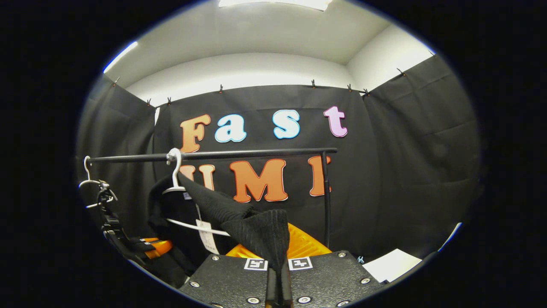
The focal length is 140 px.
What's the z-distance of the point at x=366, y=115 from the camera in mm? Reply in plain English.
Seen from the camera, the point at x=366, y=115 lies at a depth of 1068mm.
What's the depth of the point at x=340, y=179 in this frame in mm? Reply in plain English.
In this image, the depth of the point at x=340, y=179 is roughly 959mm.
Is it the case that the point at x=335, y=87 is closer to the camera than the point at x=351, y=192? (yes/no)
no
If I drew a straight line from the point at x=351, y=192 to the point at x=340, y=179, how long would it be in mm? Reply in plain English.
The estimated distance from the point at x=340, y=179 to the point at x=351, y=192 is 175mm.
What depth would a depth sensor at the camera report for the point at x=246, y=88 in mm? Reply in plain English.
The point at x=246, y=88 lies at roughly 1086mm from the camera.
